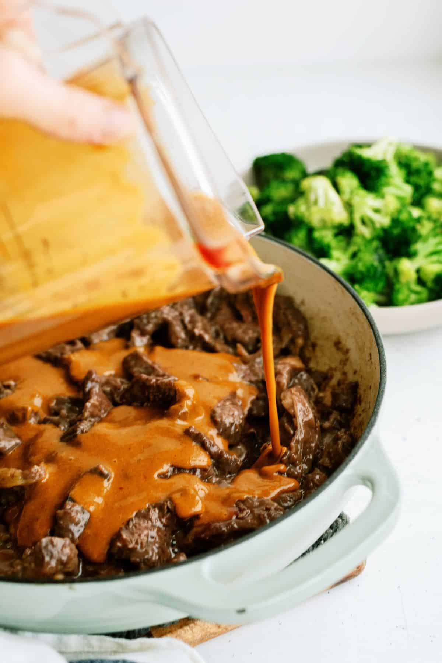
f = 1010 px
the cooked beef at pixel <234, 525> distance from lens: 24.7 in.
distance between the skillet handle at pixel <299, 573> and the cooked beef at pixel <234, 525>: 3.2 in.
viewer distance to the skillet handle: 21.8 in.
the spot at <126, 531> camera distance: 24.5 in.
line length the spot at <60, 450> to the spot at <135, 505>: 3.0 in.
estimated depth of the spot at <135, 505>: 25.0 in.
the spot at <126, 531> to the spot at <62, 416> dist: 5.3 in.
